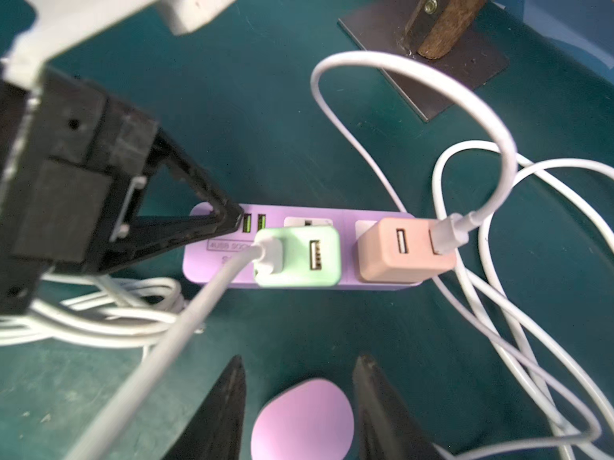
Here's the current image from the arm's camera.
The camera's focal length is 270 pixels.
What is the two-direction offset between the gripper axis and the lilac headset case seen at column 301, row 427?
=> Left: 0.2 centimeters, then down: 8.2 centimeters
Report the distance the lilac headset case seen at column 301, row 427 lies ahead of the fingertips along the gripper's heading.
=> About 2.8 centimeters
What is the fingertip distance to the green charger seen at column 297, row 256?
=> About 4.8 centimeters
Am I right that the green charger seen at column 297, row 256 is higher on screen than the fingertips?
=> Yep
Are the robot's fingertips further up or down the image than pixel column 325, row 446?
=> Up
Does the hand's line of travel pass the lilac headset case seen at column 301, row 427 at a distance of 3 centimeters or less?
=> Nope
